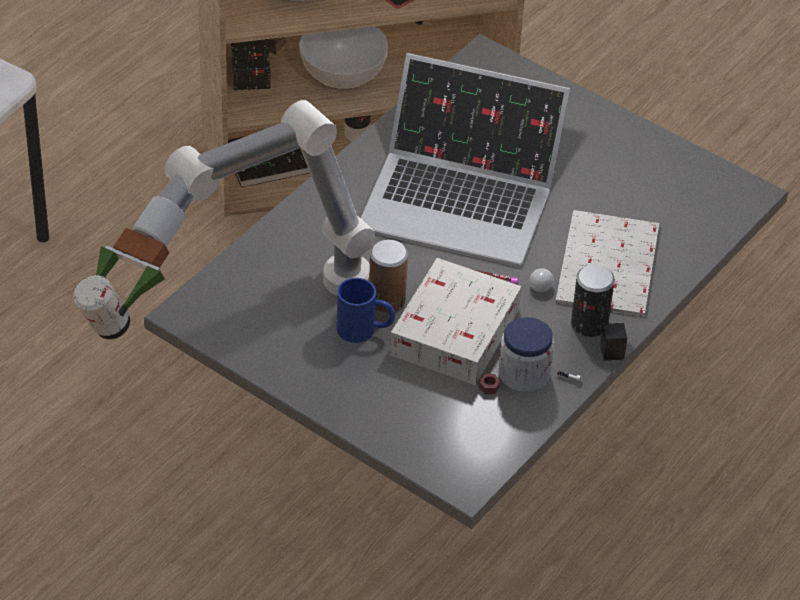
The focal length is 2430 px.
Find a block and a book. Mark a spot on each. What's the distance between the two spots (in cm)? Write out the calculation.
Block: pixel (613, 341), depth ~ 417.8 cm
Book: pixel (611, 252), depth ~ 438.1 cm
Difference across the image ~ 15.8 cm
Depth difference = 438.1 - 417.8 = 20.3 cm
Straight-line distance = sqrt(difference across the image**2 + depth difference**2) = sqrt(15.8**2 + 20.3**2) = 25.7 cm
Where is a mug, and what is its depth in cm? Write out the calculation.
Position in the image: (359, 310)
Opposite edges: (366, 280), (366, 339)
Span in the image = 339 - 280 = 59 px
True span ~ 10.3 cm
Depth = focal length * true span / span in the image = 2430 * 10.3 / 59 = 424.2 cm
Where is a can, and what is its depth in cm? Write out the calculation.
Position in the image: (389, 273)
Opposite edges: (386, 301), (389, 240)
Span in the image = sqrt((389 - 386)**2 + (301 - 240)**2) = 61 px
True span ~ 10.8 cm
Depth = focal length * true span / span in the image = 2430 * 10.8 / 61 = 430.2 cm
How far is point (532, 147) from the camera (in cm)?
447.7
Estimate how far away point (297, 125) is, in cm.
395.4
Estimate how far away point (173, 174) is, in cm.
398.9
